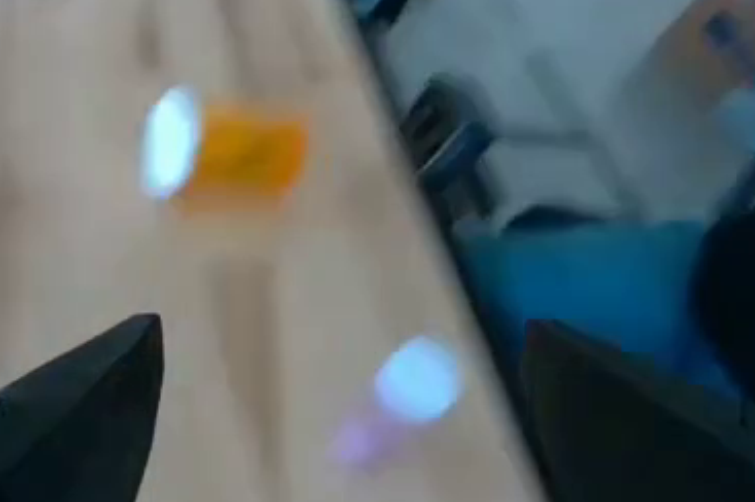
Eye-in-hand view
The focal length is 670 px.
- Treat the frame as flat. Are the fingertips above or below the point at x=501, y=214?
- Below.
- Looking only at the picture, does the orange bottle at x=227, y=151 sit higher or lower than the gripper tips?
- Higher.
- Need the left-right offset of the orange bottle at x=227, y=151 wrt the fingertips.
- Left: 0.044 meters.
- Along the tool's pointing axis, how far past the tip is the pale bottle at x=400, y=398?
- 0.102 meters.
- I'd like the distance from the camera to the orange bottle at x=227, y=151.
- 0.317 meters.
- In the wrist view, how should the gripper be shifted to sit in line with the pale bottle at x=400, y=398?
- Right: 0.025 meters / down: 0.077 meters.
